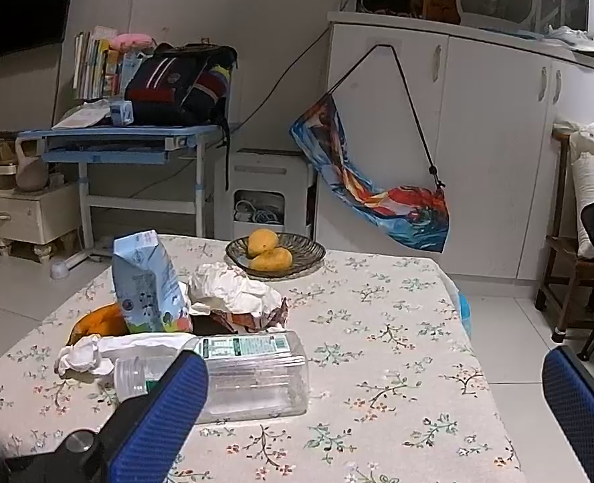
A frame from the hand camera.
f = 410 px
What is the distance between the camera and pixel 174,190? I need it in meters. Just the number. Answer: 1.68
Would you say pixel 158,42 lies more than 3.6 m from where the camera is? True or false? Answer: False
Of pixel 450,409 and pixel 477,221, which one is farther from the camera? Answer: pixel 477,221
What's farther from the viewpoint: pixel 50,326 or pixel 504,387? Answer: pixel 504,387
